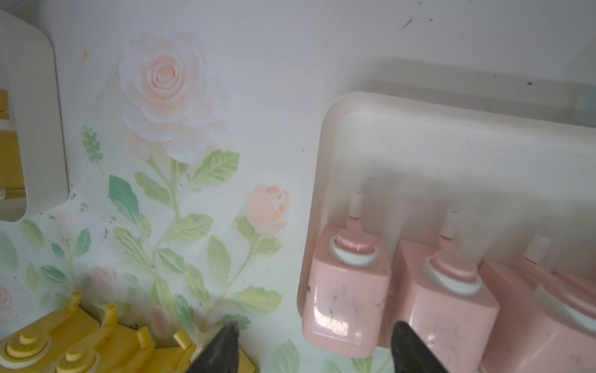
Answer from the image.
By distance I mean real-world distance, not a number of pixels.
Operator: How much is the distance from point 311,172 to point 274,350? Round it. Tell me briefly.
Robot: Straight line: 7 in.
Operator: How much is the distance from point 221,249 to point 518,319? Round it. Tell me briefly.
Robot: Straight line: 10 in.
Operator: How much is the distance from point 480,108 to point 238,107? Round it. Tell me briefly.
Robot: Straight line: 8 in.
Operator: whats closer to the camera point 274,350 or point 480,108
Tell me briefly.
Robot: Point 480,108 is nearer the lens.
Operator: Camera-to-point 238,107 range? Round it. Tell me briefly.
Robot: Close to 10 in.
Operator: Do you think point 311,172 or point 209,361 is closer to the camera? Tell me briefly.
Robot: Point 209,361, it seems.
